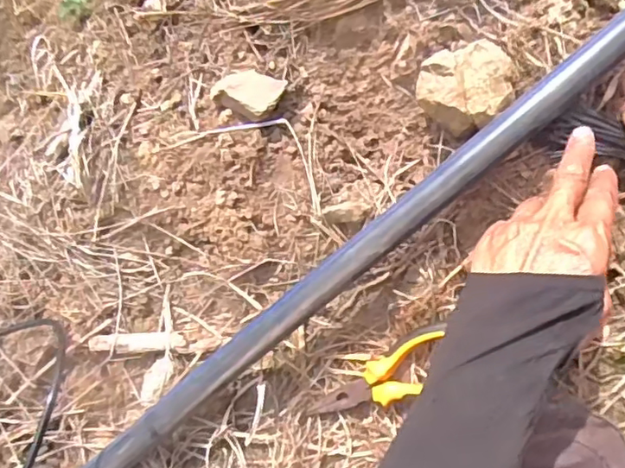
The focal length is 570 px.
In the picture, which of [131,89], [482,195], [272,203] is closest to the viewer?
[482,195]

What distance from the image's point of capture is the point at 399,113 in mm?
488

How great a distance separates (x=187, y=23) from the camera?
586 mm

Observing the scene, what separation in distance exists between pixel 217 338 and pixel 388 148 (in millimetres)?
227

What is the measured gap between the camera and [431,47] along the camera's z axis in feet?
1.505

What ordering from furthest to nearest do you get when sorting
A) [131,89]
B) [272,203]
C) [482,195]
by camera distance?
1. [131,89]
2. [272,203]
3. [482,195]

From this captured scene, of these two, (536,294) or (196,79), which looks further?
(196,79)

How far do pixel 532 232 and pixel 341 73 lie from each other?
0.245 metres

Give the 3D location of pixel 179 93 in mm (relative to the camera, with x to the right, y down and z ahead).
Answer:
(-134, -141, 569)

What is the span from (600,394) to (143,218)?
411 mm

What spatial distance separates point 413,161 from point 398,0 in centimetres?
13.7

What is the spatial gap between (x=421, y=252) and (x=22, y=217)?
38.4 centimetres

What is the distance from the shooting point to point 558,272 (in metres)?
0.326

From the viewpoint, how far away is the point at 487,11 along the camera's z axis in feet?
1.494

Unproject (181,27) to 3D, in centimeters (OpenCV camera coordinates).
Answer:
(-13.7, -21.7, 59.2)

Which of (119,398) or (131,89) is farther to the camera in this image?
(131,89)

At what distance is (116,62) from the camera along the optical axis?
2.263ft

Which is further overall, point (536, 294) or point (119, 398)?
point (119, 398)

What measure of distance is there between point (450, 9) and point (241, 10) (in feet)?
0.639

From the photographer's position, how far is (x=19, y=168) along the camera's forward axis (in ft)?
2.032

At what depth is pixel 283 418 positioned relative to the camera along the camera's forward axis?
1.613ft

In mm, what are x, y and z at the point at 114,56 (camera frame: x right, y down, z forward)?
(-245, -220, 700)

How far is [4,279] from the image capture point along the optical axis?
22.25 inches
